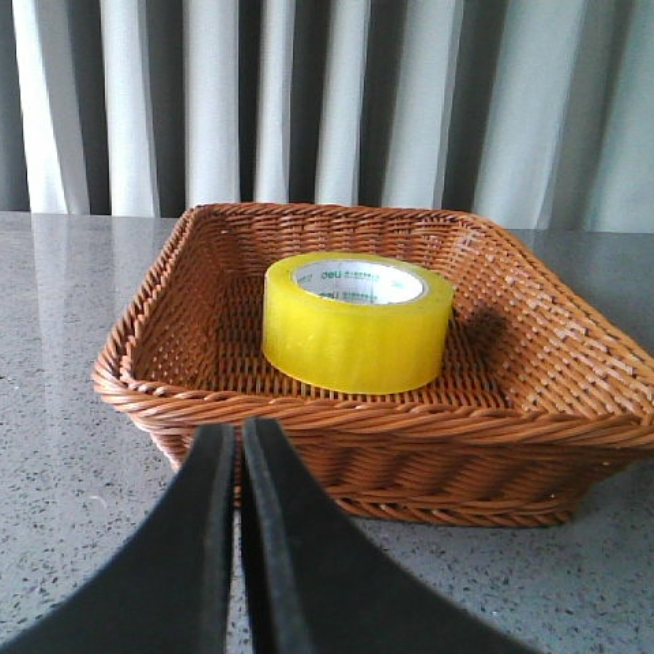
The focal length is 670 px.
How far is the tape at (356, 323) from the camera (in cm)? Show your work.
Actual span: about 10.4 cm
Opposite edges: (265, 310), (444, 336)
Span in pixels = sqrt((444 - 265)^2 + (336 - 310)^2) = 181 px
Distance = focal length * actual span / span in pixels = 670 * 10.4 / 181 = 38.5 cm
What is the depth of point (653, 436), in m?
0.244
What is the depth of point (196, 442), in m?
0.104
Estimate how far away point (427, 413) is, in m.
0.252
